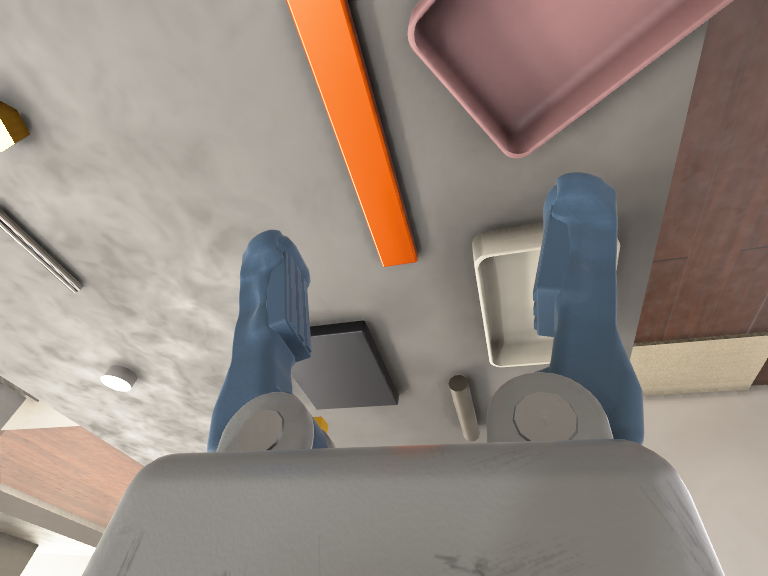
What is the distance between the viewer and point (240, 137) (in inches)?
9.99

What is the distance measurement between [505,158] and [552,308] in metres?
0.188

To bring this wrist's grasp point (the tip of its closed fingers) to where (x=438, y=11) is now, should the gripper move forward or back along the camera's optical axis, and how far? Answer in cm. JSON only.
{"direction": "forward", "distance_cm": 7.4}

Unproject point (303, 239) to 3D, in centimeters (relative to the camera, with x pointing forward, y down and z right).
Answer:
(30.7, -3.7, -6.2)

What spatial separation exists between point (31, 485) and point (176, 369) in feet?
14.683

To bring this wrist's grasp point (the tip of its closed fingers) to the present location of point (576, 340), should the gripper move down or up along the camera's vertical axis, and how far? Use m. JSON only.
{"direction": "down", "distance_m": 0.026}

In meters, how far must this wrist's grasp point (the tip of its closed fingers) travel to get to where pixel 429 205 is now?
0.161

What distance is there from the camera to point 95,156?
0.273m

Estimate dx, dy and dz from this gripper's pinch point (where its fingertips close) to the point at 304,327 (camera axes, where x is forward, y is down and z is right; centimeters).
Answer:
(-1.2, 2.8, -3.1)

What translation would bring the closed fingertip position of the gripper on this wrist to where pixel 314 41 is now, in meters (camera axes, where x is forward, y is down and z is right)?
(0.082, -0.109, -0.045)

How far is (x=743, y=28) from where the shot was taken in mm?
800

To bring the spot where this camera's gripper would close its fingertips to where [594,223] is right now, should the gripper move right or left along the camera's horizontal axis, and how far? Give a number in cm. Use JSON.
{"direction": "right", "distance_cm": 3.9}

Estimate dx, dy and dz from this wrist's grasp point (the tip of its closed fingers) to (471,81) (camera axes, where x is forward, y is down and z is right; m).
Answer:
(0.094, -0.095, 0.038)

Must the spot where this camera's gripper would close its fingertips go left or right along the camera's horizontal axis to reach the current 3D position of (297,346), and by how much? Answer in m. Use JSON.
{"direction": "left", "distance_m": 0.032}

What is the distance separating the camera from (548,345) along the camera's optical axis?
1.142 feet

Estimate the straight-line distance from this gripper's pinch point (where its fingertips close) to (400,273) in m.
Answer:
0.201

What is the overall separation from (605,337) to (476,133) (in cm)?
19.6

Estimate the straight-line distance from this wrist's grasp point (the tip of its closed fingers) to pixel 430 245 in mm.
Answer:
181

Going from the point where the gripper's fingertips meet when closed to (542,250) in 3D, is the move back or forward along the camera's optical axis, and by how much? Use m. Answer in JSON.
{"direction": "back", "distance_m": 0.029}

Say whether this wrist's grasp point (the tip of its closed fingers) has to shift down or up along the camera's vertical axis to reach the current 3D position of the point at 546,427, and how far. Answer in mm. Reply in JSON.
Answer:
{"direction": "down", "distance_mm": 38}
